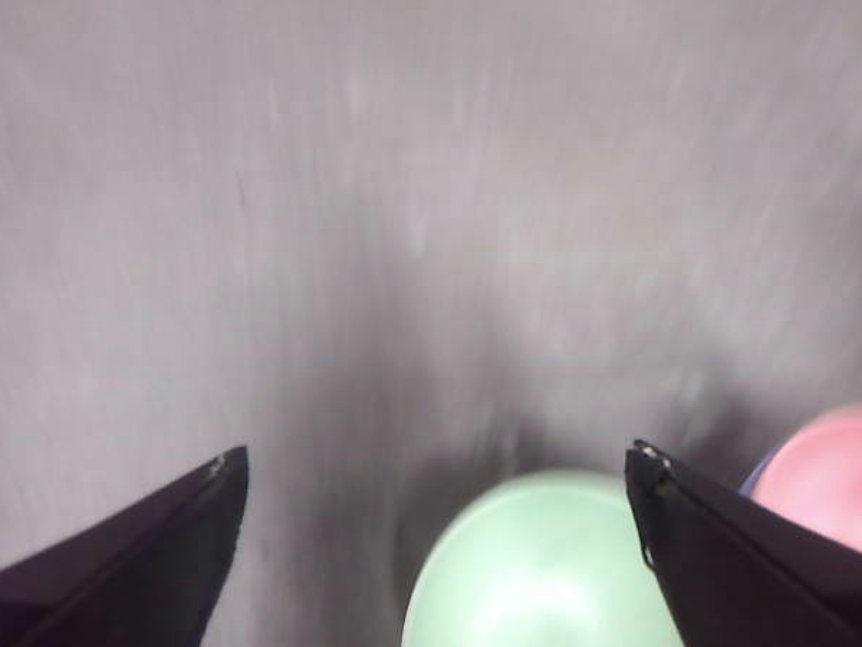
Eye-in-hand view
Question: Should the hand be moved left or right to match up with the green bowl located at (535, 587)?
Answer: Right

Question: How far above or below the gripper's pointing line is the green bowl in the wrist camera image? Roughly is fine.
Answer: Down: 17cm

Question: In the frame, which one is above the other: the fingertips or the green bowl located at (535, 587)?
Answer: The fingertips

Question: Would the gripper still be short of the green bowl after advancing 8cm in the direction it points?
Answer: Yes

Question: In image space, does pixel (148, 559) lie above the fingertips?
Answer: No

